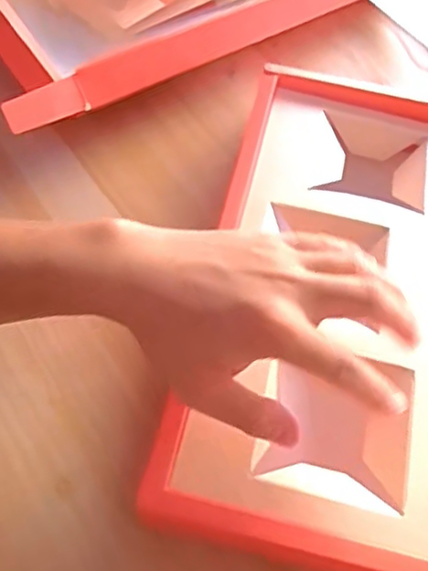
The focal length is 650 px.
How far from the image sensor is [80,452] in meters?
0.436

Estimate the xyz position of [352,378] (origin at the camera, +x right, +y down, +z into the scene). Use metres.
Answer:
(0.072, 0.047, 0.341)

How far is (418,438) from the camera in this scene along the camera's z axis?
15.60 inches

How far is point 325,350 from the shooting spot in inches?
13.23

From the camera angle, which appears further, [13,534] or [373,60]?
[373,60]

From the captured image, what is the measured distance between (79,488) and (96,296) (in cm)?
13.6

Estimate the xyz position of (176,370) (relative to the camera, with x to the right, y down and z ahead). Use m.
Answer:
(-0.020, 0.045, 0.356)

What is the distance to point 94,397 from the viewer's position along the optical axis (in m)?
0.453

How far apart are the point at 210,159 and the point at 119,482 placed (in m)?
0.293

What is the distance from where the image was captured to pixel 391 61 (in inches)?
25.36

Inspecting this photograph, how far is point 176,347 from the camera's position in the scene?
353 millimetres

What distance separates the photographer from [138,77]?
21.55 inches

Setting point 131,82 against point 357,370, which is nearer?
point 357,370

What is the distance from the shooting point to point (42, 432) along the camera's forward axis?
0.444 metres

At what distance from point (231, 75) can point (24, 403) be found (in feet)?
1.207

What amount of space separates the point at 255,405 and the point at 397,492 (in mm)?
101

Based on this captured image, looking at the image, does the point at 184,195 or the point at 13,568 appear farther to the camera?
the point at 184,195

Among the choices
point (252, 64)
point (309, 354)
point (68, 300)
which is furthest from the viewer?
point (252, 64)

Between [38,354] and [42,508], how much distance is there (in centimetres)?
10.4

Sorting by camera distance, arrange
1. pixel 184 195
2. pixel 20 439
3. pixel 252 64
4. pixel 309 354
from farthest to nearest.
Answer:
pixel 252 64
pixel 184 195
pixel 20 439
pixel 309 354

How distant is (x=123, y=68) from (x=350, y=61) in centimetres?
25.0

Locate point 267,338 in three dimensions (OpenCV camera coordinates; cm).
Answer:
(2.8, 2.6, 33.8)

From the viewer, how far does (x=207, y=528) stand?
363mm
